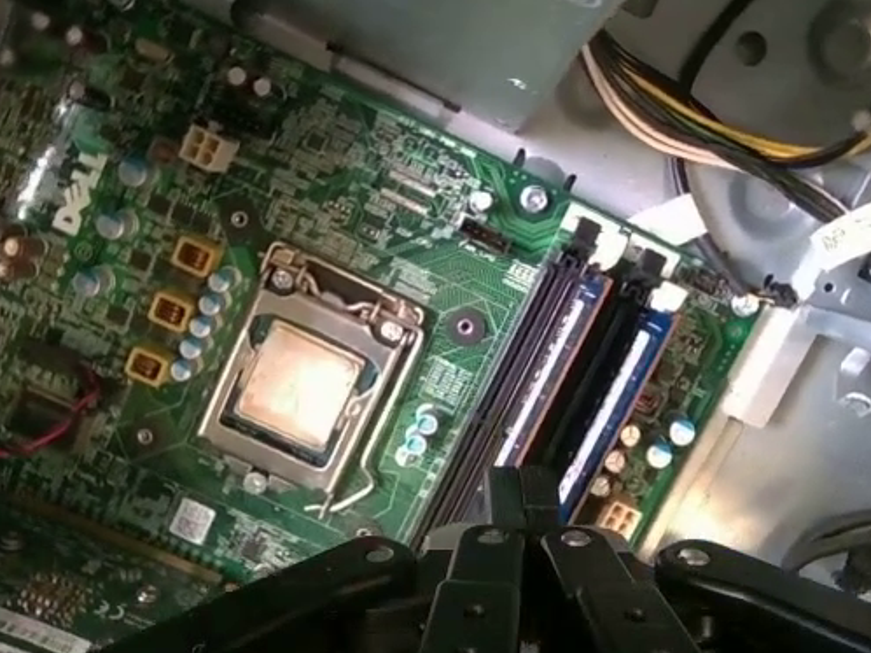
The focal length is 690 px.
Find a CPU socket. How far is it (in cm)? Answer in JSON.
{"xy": [303, 387], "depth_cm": 20.9}
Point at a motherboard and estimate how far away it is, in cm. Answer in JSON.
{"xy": [112, 230], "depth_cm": 19.7}
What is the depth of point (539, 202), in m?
0.205
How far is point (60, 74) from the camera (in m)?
0.198
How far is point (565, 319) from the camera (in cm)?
19.7
